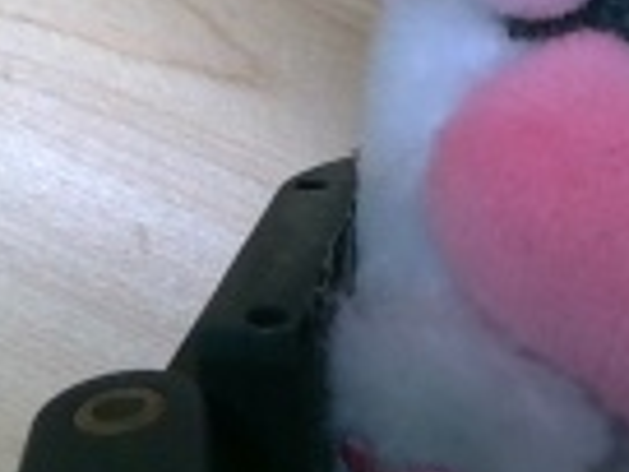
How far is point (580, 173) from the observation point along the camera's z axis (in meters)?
0.061

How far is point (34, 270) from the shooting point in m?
0.158

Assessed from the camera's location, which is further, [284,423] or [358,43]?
[358,43]

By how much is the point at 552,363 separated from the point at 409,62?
0.076ft

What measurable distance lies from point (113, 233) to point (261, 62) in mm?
33

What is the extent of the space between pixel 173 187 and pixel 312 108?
0.92 inches

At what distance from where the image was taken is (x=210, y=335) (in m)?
0.076

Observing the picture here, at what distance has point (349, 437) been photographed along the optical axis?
0.250ft

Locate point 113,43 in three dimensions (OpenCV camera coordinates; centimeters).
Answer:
(-2.8, -2.7, 15.1)

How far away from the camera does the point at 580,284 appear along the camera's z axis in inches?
2.44

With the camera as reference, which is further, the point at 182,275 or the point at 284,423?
the point at 182,275

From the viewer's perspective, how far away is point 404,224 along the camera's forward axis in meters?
0.073

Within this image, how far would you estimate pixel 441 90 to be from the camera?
2.69 inches

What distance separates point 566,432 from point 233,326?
0.99 inches

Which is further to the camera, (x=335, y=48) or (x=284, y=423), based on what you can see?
(x=335, y=48)

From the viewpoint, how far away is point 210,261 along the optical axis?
152 mm

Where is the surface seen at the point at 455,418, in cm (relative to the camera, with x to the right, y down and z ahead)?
(1.0, 1.3, 7.0)

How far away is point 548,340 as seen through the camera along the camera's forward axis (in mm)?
65

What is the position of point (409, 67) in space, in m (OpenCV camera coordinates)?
(0.007, -0.012, 0.070)

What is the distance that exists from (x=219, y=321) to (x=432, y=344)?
16 millimetres

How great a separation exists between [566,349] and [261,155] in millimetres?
89
